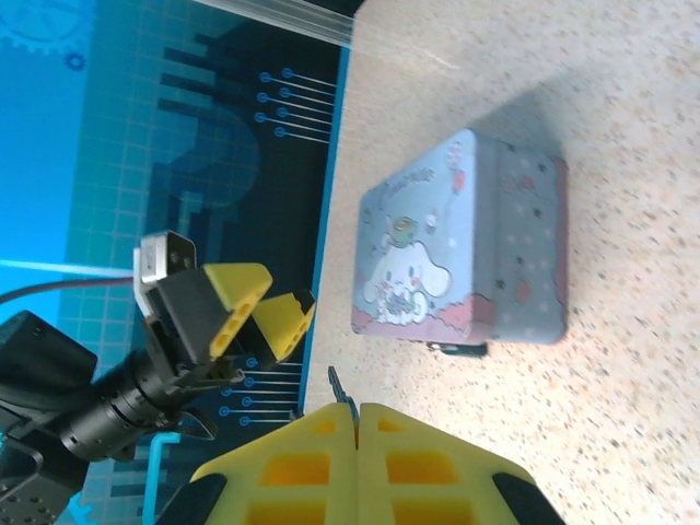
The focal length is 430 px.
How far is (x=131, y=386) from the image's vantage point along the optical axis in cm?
30.5

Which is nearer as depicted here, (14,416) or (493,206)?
(493,206)

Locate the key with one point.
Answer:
(339, 391)

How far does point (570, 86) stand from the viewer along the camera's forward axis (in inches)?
11.08

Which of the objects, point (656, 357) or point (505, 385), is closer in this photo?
point (656, 357)

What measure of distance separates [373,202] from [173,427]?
0.798ft

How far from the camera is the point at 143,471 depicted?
71.9cm

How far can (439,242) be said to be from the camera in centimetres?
27.0

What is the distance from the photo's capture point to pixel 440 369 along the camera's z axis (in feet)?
1.254

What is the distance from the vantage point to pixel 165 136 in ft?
2.357

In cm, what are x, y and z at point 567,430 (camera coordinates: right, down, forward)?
(12.8, 9.7, 25.3)

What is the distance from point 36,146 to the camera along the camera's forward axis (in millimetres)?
653

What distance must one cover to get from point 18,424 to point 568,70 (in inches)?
17.67

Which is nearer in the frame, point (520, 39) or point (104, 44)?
point (520, 39)

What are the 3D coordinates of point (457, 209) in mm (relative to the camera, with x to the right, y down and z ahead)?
(63, -34, 255)

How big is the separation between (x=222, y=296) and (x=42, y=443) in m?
0.185

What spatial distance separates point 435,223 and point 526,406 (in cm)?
13.7

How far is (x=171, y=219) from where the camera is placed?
73.0 cm
